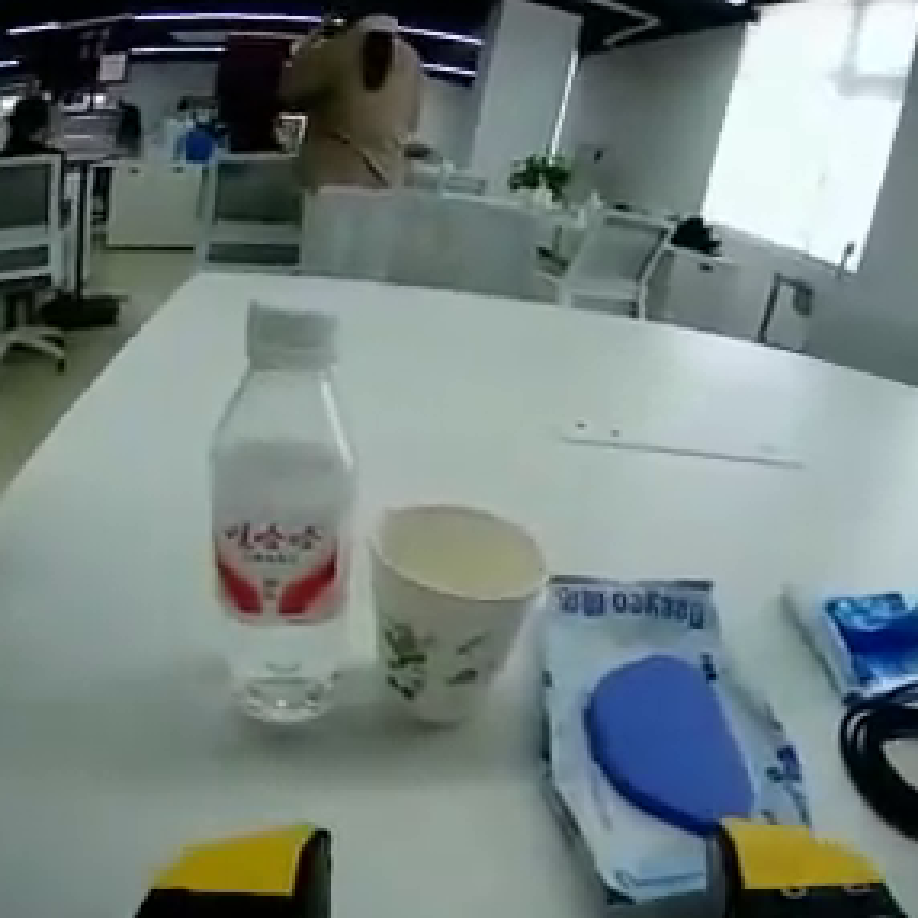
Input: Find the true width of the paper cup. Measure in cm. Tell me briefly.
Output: Close to 6.1 cm.
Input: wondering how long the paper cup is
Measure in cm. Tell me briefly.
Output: Approximately 9.5 cm.
